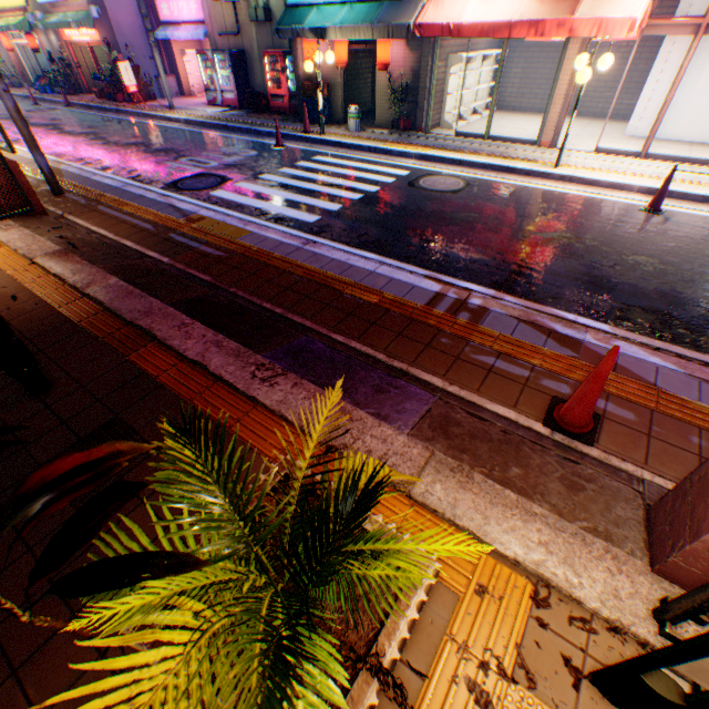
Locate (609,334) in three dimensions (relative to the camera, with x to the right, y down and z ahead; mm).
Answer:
(3104, -249, 4309)

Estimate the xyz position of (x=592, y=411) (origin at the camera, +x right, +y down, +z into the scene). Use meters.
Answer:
(1.95, 0.47, 2.91)

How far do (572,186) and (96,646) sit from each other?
10695 mm

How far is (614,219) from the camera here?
22.6ft

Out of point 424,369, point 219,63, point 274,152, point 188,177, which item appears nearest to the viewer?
point 424,369

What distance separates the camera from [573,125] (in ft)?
41.9

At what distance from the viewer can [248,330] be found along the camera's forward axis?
385 centimetres

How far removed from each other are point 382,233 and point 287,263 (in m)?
2.18

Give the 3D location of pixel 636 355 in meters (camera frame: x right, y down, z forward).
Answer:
(2.95, 0.01, 3.71)

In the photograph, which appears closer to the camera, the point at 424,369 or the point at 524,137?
the point at 424,369

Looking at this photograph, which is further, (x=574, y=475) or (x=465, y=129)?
(x=465, y=129)

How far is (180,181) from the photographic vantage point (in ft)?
30.0

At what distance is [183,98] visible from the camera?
20.2 meters

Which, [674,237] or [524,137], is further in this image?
[524,137]

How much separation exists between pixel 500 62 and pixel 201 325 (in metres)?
11.3

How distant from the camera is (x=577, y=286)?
512cm

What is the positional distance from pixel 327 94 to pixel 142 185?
8.06 meters

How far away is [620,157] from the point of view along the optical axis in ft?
31.0

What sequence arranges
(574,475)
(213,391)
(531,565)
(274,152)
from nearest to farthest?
(531,565)
(574,475)
(213,391)
(274,152)

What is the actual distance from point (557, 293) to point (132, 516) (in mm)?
5443

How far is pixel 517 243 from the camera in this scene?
6199 mm

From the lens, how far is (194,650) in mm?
1146

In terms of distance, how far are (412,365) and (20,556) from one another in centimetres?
324
